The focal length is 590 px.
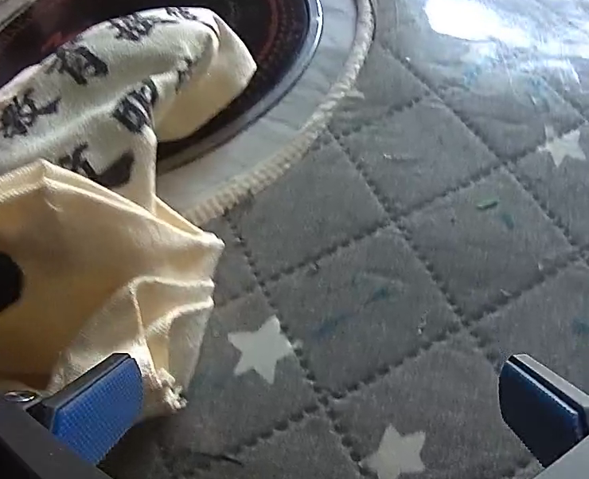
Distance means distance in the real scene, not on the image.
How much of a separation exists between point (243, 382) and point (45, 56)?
248mm

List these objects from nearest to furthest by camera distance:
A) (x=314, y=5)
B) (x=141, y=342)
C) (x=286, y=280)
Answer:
1. (x=141, y=342)
2. (x=286, y=280)
3. (x=314, y=5)

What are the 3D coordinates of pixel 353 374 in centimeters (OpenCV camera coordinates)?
(1.8, 4.3, 18.7)

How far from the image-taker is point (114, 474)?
17.5 centimetres

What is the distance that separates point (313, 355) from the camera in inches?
7.58

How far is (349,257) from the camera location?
21.3cm

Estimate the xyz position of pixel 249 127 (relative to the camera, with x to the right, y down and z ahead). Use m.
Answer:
(-0.020, -0.049, 0.258)

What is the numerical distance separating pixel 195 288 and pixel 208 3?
21.3 cm

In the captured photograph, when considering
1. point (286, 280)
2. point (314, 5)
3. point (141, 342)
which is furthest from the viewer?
point (314, 5)

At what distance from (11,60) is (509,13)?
0.296 metres

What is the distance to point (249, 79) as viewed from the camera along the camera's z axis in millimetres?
270

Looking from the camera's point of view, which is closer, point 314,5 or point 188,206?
point 188,206

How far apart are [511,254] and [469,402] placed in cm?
5.9

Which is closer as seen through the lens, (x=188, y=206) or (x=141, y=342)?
(x=141, y=342)

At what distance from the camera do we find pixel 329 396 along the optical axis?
18.4 cm

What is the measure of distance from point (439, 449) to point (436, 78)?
0.170 meters

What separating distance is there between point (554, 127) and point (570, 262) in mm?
70

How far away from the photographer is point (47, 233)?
16.9 cm

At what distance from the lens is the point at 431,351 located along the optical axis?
0.616 ft

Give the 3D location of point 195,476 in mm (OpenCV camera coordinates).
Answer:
(-31, 73, 174)

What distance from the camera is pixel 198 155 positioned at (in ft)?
0.825

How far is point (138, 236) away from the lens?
0.177m
